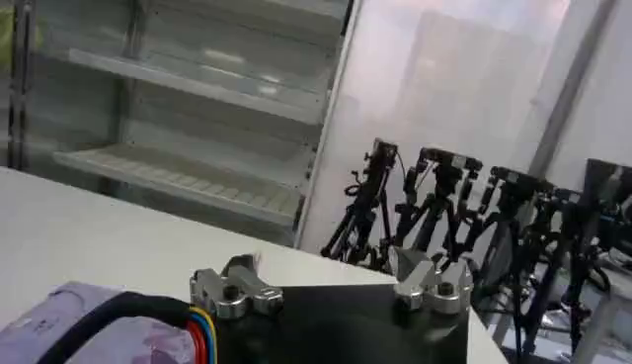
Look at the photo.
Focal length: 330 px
quick q: pixel (100, 140) under 2 ft from the cam?

no

Estimate depth: pixel (294, 158). A rough figure will do. Tell me briefly.

The depth of pixel (294, 158) is 5 ft.

Pixel (101, 247) or pixel (428, 47), which one's closer? Tell me briefly.

Looking at pixel (428, 47) and pixel (101, 247), the camera sits closer to pixel (101, 247).

Which of the two, pixel (150, 99) or pixel (63, 135), is further from the camera? Tell me briefly.

From the camera's viewpoint, the farther of pixel (150, 99) and pixel (63, 135) is pixel (150, 99).

depth of pixel (604, 331)
A rough figure will do. Tell me briefly.

The camera sees pixel (604, 331) at a depth of 4 ft.

Distance of pixel (604, 331) relative to pixel (428, 47)? A rough figure will do. Tell me briefly.

The distance of pixel (428, 47) from pixel (604, 331) is about 4 ft.

Q: distance between pixel (294, 158) and pixel (100, 140)? A rough figure will do. Tell me briefly.

The vector from pixel (294, 158) to pixel (100, 140) has a length of 3 ft.

